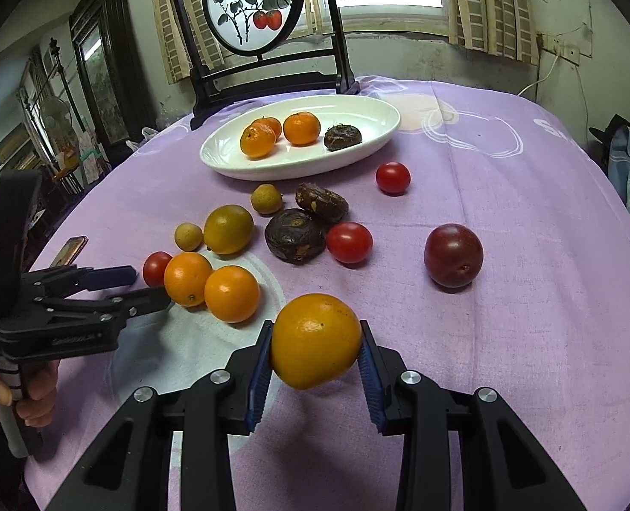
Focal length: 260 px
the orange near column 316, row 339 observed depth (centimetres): 9.3
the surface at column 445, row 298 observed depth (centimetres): 14.7
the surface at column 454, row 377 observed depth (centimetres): 11.4
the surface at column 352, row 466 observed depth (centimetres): 9.4
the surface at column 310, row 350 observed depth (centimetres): 9.2
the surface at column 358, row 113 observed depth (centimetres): 33.6
